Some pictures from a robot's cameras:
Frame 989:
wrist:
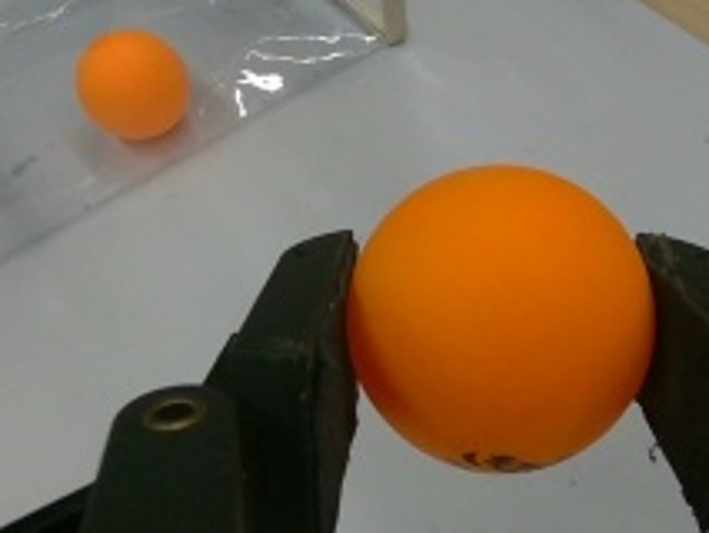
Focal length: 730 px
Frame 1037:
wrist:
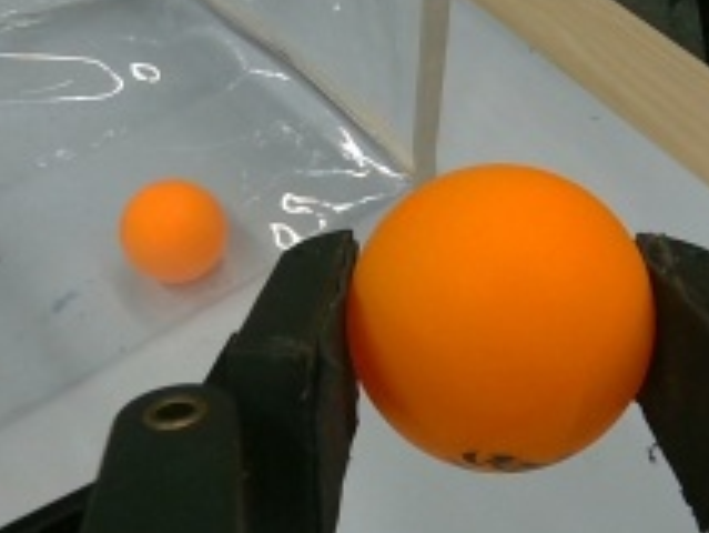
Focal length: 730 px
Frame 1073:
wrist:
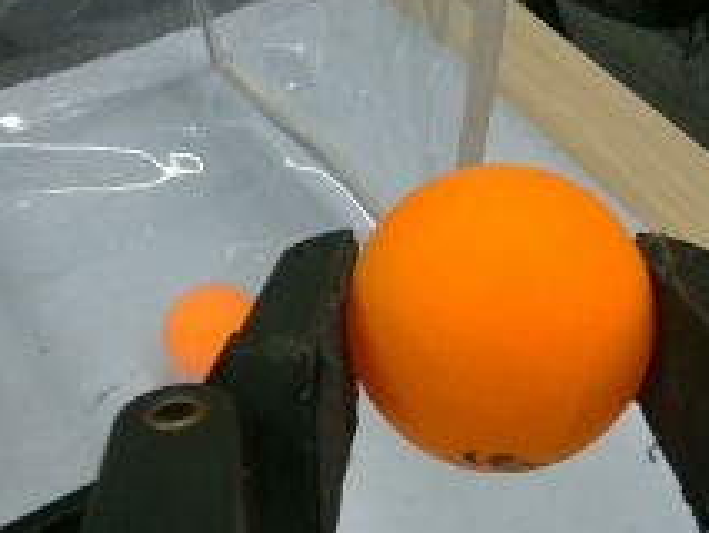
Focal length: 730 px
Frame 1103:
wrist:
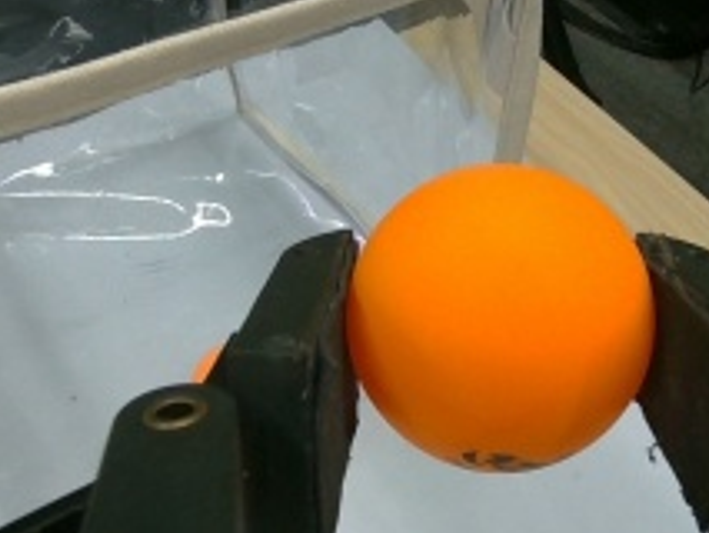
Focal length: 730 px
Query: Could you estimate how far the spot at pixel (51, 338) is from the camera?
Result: In camera coordinates, the spot at pixel (51, 338) has a depth of 0.355 meters.
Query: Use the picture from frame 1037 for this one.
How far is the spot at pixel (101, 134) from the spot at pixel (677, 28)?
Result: The distance from the spot at pixel (101, 134) to the spot at pixel (677, 28) is 1.338 meters.
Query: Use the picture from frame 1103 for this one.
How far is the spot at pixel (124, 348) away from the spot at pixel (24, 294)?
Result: The spot at pixel (124, 348) and the spot at pixel (24, 294) are 0.059 meters apart.
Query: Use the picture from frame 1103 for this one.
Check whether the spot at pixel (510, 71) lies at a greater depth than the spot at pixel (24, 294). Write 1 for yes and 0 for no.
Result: 0
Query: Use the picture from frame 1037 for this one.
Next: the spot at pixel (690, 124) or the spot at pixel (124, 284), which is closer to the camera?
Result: From the camera's viewpoint, the closer of the spot at pixel (690, 124) and the spot at pixel (124, 284) is the spot at pixel (124, 284).
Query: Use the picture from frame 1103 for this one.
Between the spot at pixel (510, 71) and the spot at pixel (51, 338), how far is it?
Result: distance from the spot at pixel (51, 338) to the spot at pixel (510, 71) is roughly 0.248 meters
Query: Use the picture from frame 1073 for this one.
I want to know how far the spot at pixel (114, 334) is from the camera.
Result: Measured from the camera, the spot at pixel (114, 334) is 0.332 meters away.
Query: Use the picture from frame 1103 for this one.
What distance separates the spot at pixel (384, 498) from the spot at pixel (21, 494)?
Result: A string stretched from the spot at pixel (384, 498) to the spot at pixel (21, 494) would measure 0.148 meters.
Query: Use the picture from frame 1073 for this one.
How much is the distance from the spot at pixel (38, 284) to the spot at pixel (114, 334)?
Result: Going straight from the spot at pixel (38, 284) to the spot at pixel (114, 334) covers 0.047 meters.
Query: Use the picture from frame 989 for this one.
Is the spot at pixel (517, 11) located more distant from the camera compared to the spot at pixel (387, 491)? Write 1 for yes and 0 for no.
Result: 1
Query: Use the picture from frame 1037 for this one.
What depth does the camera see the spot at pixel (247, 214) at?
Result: The estimated depth of the spot at pixel (247, 214) from the camera is 0.324 meters.
